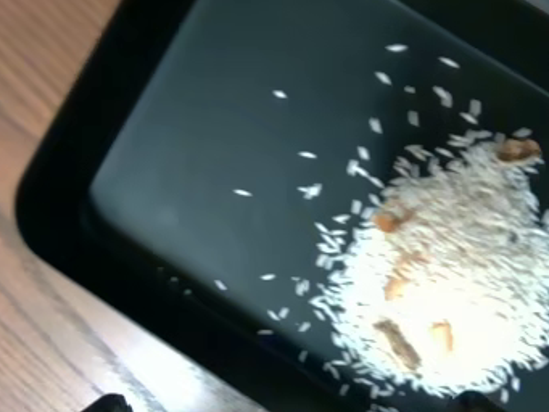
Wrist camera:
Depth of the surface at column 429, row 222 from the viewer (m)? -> about 0.232 m
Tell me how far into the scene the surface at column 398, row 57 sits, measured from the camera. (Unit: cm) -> about 23.8 cm
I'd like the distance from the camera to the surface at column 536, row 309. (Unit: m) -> about 0.231 m
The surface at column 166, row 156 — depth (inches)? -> about 10.0 in
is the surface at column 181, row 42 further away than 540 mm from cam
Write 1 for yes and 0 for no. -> 0
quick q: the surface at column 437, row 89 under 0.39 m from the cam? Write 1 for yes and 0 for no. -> 1
